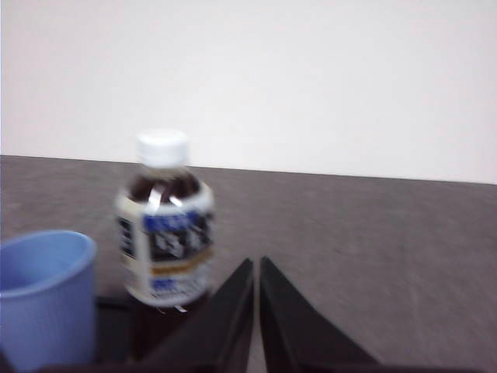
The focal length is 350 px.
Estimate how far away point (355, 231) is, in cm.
52.4
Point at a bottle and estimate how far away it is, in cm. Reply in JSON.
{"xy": [165, 207], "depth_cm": 21.2}
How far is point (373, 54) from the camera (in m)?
0.638
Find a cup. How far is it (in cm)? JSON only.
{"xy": [47, 311], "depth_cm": 24.0}
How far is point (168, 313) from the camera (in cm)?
23.6
